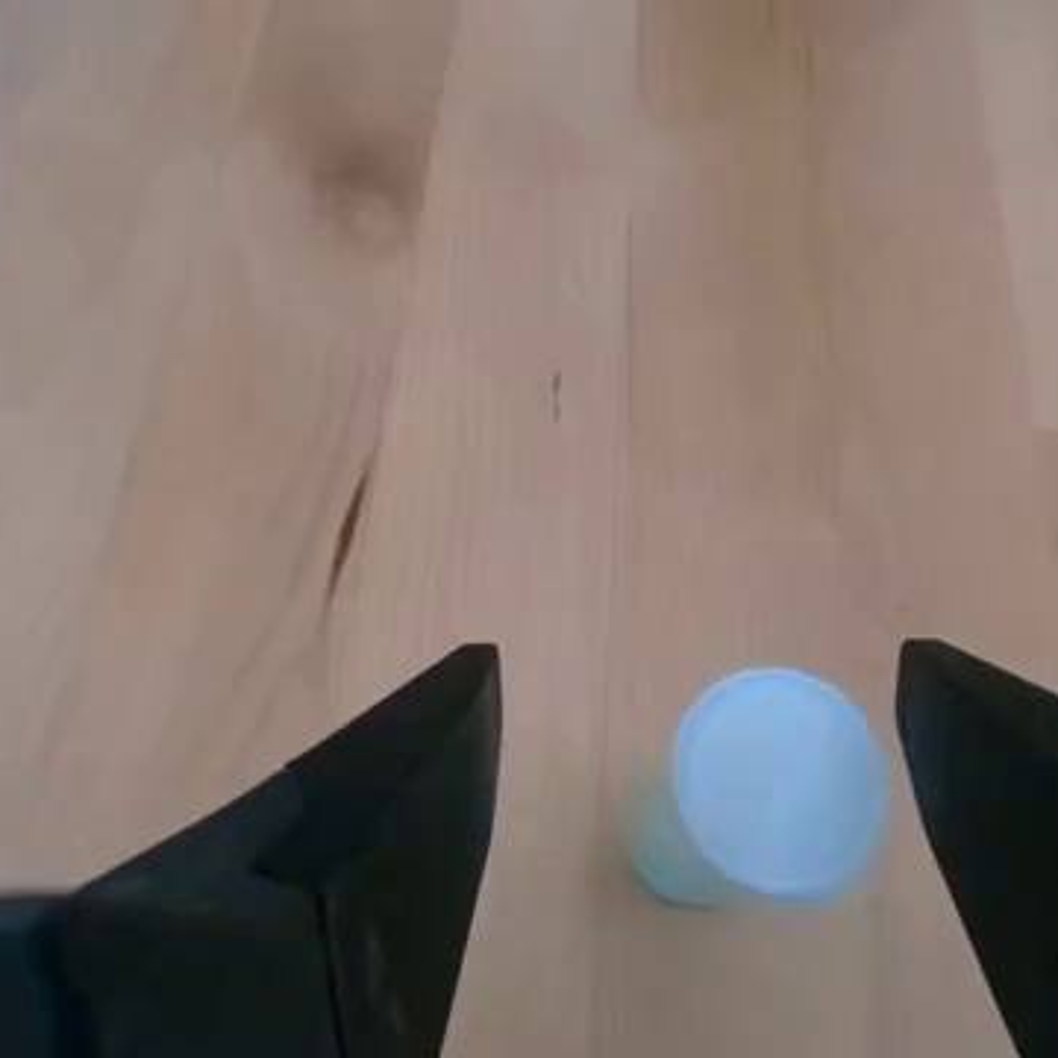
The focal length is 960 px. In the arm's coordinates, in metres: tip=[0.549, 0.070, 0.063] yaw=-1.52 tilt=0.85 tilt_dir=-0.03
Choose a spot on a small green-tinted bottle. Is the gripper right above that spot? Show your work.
Small green-tinted bottle: at (777, 792)
Where the gripper would land: (710, 708)
Error right in the image ≈ 0.008 m
Error up in the image ≈ -0.009 m
Image right, in the arm's axes = (cos(yaw), sin(yaw)) = (cos(-1.52), sin(-1.52)) = (0.051, -0.999)
Image up, in the arm's axes = (-sin(yaw), cos(yaw)) = (0.999, 0.051)
Move = error right × image right + error up × image up = 0.008 × (0.051, -0.999) + (-0.009) × (0.999, 0.051) = (-0.009, -0.008) m
New position = tip + move = (0.549, 0.070) + (-0.009, -0.008) = (0.540, 0.062) m
Length of the move = √((-0.009)² + (-0.008)²) = 0.012 m
Lined up (within 0.02 m)? 0.012 < 0.02, so yes
